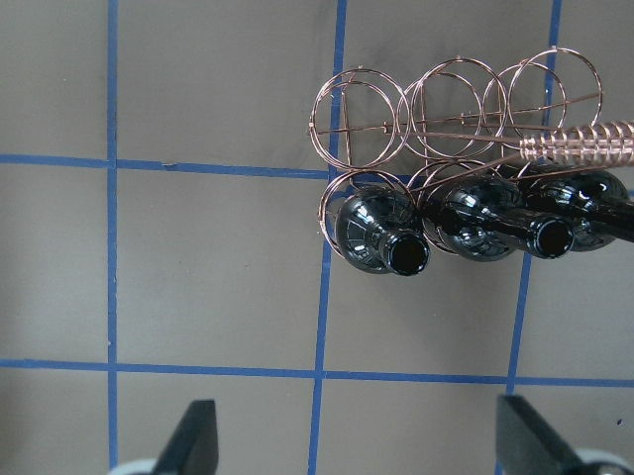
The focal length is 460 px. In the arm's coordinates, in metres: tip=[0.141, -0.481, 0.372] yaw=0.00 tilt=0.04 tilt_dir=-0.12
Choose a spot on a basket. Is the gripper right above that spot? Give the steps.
Basket: at (362, 110)
Spot straight below the gripper: (319, 257)
Offset right in the picture ≈ 0.049 m
Offset up in the picture ≈ 0.164 m
Picture right, in the arm's axes = (cos(yaw), sin(yaw)) = (cos(0.00), sin(0.00)) = (1.000, 0.000)
Picture up, in the arm's axes = (-sin(yaw), cos(yaw)) = (0.000, 1.000)
Move = offset right × picture right + offset up × picture up = 0.049 × (1.000, 0.000) + 0.164 × (0.000, 1.000) = (0.049, 0.164) m
Target = tip + move = (0.141, -0.481) + (0.049, 0.164) = (0.190, -0.317) m
Distance to move = √(0.049² + 0.164²) = 0.171 m
Lined up (within 0.02 m)? 0.171 ≥ 0.02, so no
